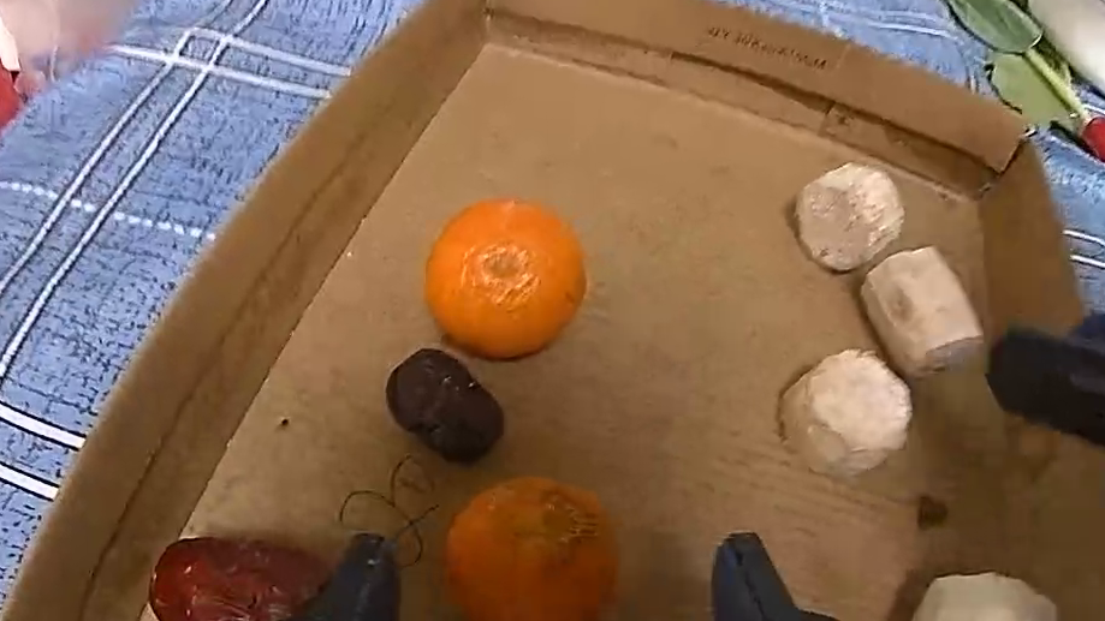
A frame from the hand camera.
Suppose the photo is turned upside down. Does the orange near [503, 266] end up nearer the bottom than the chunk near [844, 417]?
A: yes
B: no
A
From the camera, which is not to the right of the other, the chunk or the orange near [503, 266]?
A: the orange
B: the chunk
A
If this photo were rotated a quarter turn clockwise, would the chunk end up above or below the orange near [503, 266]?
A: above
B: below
B
